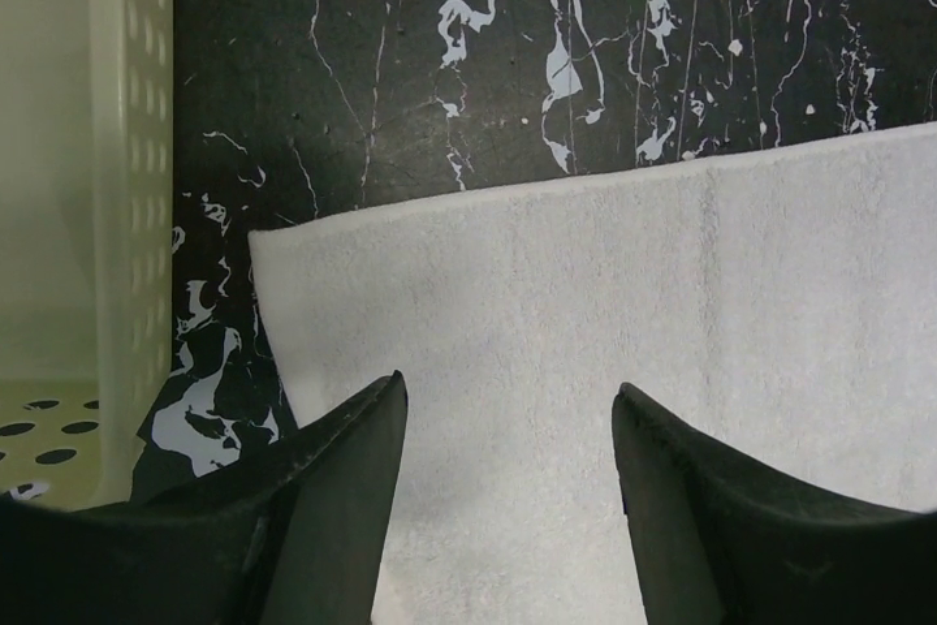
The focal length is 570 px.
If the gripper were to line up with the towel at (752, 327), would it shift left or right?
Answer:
right
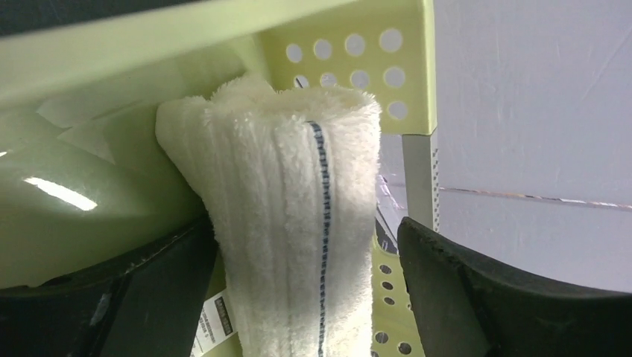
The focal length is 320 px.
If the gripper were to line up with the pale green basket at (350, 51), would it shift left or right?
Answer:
right
